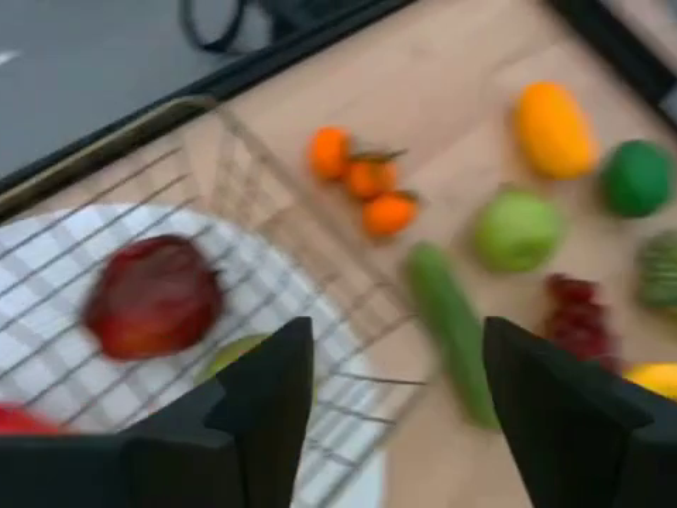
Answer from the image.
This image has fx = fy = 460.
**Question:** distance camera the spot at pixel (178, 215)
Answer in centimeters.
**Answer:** 37.2 centimeters.

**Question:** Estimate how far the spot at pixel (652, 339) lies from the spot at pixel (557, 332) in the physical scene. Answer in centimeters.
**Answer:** 13.4 centimeters.

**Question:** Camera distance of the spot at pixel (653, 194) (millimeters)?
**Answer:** 434 millimeters.

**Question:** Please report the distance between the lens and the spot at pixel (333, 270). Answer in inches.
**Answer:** 15.3 inches.

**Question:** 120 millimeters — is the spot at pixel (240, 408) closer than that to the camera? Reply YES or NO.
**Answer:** YES.

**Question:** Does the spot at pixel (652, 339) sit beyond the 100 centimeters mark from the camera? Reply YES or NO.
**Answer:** NO.

